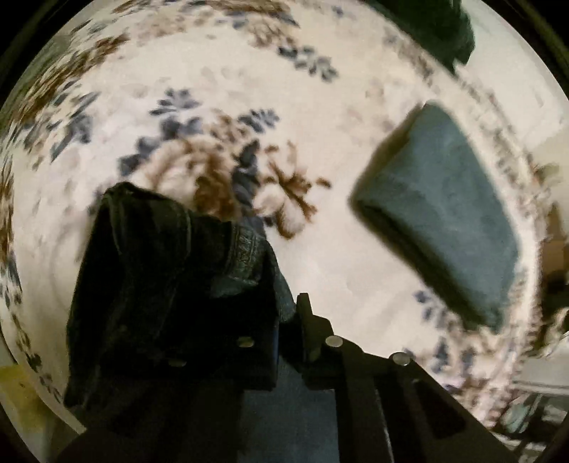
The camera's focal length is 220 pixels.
If I'm looking through this camera, how far away is pixel (391, 237)? No need to be exact. Don't use digits. Eighteen centimetres.
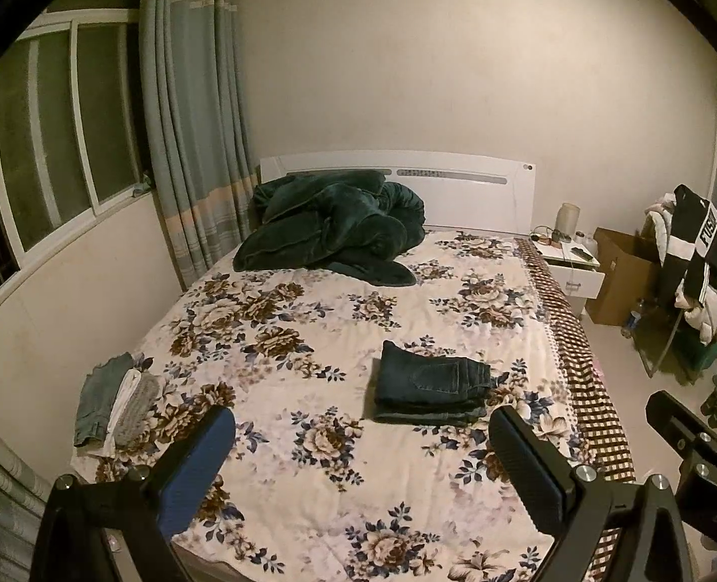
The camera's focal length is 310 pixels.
If I'm looking through this camera, how far away is pixel (270, 452)? No need to be exact. Don't use digits. Sixty-seven centimetres.
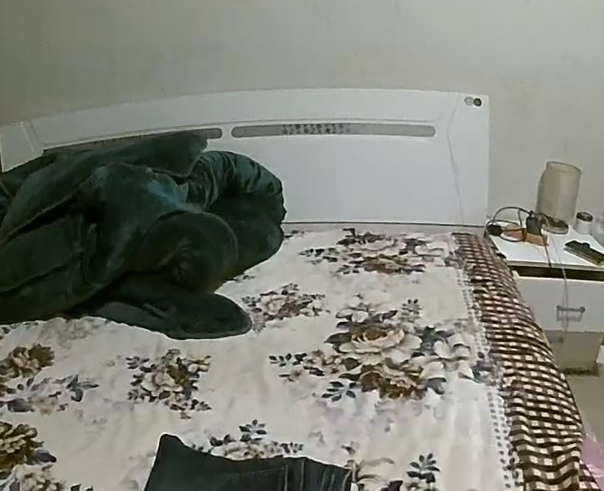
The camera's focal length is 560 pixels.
If I'm looking through this camera, how far away is pixel (45, 292)? No need to be exact. Don't use digits. One hundred thirty-eight centimetres.
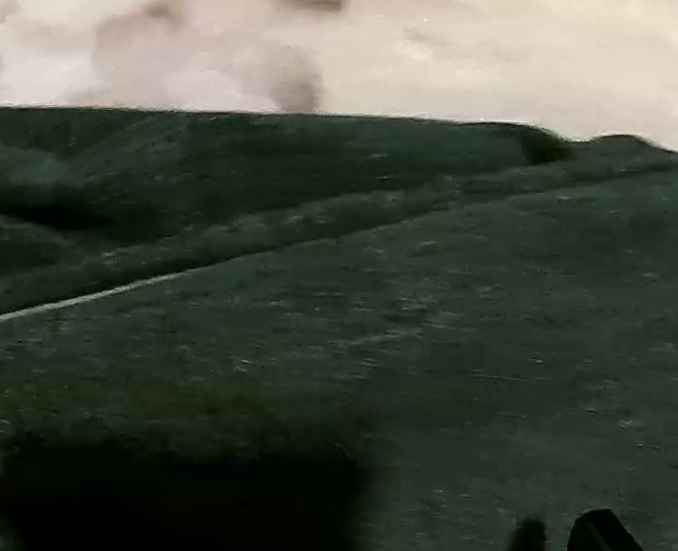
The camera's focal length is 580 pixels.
If I'm looking through this camera, how far away is pixel (94, 201)? No need to be exact. Don't use digits. Thirteen centimetres.
